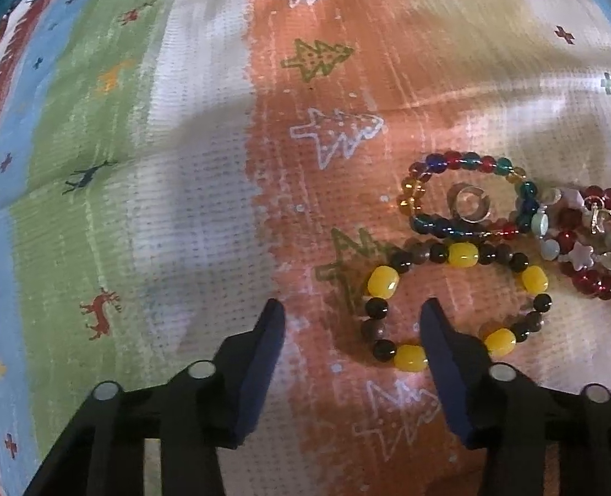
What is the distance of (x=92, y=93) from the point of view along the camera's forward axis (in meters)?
0.19

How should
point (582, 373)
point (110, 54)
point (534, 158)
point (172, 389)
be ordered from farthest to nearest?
point (110, 54)
point (534, 158)
point (582, 373)
point (172, 389)

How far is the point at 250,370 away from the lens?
0.283ft

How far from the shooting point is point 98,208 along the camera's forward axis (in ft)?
0.51

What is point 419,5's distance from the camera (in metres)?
0.17

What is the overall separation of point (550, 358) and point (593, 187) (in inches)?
3.83

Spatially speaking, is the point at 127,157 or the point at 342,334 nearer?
the point at 342,334

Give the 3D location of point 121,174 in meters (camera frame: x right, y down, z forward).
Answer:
(-0.097, -0.036, 0.155)

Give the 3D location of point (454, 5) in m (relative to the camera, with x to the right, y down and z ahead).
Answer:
(0.097, -0.168, 0.172)

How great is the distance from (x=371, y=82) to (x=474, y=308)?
12.8 centimetres

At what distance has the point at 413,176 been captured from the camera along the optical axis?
0.499ft

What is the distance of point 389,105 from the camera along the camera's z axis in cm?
15.7

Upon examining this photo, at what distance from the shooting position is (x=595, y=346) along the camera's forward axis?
0.400ft

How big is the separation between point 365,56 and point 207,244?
135mm

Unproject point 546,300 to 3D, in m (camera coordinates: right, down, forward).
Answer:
(0.112, 0.027, 0.129)

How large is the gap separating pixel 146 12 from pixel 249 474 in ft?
1.04

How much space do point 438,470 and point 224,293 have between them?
12.6cm

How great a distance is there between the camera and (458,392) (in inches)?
2.90

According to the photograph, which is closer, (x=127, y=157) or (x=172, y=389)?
(x=172, y=389)

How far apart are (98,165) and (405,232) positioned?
0.18 meters

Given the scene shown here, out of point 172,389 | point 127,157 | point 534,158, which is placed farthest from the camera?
point 127,157

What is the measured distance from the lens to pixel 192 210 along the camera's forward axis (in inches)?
5.98
